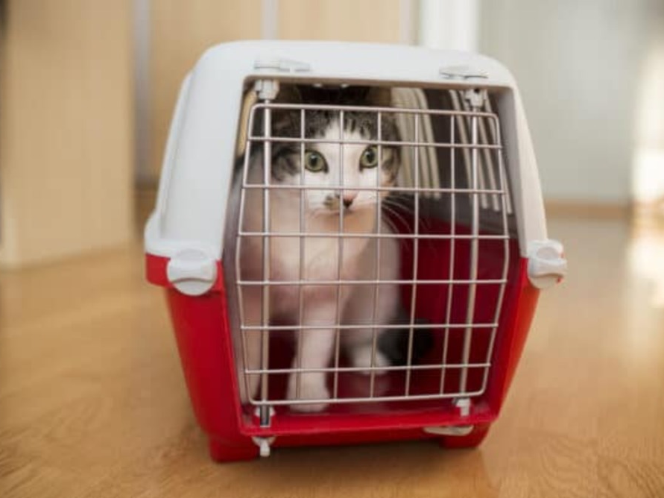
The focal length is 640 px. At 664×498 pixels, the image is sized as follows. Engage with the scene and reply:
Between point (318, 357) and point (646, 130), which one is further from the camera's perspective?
point (646, 130)

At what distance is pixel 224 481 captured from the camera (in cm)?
74

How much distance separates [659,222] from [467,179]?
10.3ft

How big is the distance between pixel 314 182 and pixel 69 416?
48 cm

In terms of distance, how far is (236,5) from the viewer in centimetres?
318

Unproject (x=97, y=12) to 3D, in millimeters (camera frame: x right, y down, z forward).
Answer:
(-806, -812, 2210)

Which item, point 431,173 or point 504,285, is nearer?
point 504,285

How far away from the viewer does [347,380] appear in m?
0.97

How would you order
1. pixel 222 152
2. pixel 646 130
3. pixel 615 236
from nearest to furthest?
pixel 222 152 → pixel 615 236 → pixel 646 130

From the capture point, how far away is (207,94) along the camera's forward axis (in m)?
0.69

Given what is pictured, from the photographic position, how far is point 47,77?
2.03 m

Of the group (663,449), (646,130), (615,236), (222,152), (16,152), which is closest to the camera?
(222,152)

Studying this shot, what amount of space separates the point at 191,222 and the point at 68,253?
168cm

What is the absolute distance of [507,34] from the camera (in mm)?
3847

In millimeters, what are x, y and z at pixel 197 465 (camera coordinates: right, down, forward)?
(-163, 262, 779)

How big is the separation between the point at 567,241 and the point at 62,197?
2097 millimetres

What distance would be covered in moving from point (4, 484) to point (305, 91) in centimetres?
63

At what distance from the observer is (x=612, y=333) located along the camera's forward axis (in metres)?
1.41

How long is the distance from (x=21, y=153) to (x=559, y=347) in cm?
162

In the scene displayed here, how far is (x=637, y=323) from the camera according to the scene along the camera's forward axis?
150 centimetres

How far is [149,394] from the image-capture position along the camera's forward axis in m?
1.00

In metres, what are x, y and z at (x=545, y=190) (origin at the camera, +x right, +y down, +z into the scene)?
(1.33, -0.36, 3.99)

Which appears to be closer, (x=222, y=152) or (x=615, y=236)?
(x=222, y=152)
